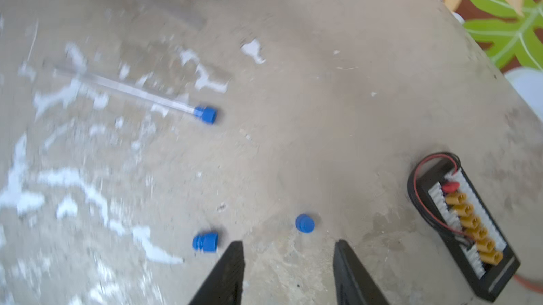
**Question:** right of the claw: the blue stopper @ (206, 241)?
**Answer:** No.

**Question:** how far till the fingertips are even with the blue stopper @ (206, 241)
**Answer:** 3 inches.

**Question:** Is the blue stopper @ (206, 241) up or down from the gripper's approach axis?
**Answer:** Down.

